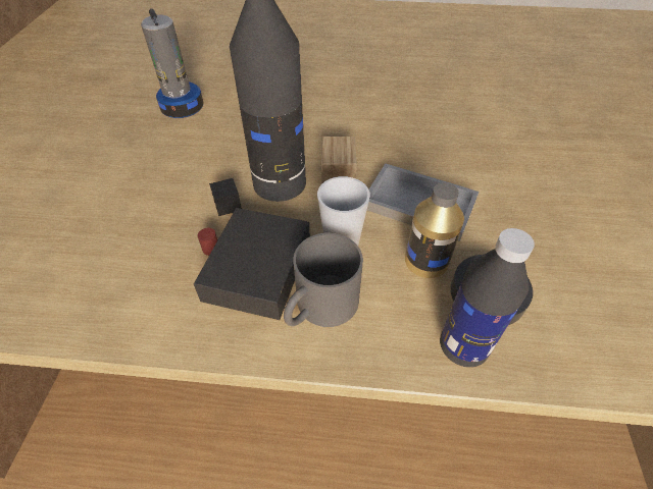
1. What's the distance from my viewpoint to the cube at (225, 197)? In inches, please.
Approx. 25.9 inches.
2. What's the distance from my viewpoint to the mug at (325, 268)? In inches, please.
Approx. 23.3 inches.
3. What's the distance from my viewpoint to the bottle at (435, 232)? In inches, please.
Approx. 21.0 inches.
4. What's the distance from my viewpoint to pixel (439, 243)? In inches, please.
Approx. 21.6 inches.
